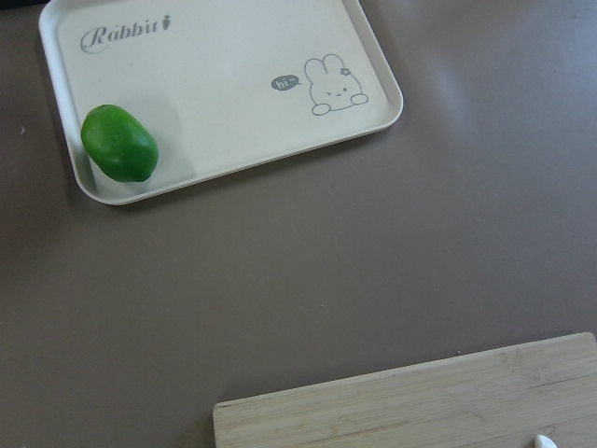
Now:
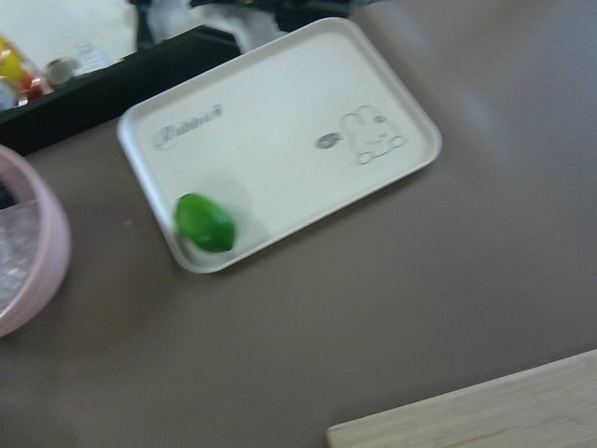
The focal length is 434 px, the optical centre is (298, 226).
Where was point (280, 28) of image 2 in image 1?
out of view
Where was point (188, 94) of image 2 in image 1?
out of view
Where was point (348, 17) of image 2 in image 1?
out of view
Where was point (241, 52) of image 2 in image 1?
out of view
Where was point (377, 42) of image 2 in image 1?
out of view
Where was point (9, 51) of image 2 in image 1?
out of view
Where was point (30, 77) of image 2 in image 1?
out of view
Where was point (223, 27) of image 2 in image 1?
out of view
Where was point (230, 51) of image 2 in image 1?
out of view
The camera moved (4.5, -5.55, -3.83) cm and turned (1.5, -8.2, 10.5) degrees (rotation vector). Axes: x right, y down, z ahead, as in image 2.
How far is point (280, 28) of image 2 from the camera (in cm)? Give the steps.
In image 1: out of view, so can't triangulate
Estimated depth ~ 53.8 cm
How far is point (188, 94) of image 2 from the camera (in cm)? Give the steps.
In image 1: out of view, so can't triangulate
Estimated depth ~ 50.0 cm
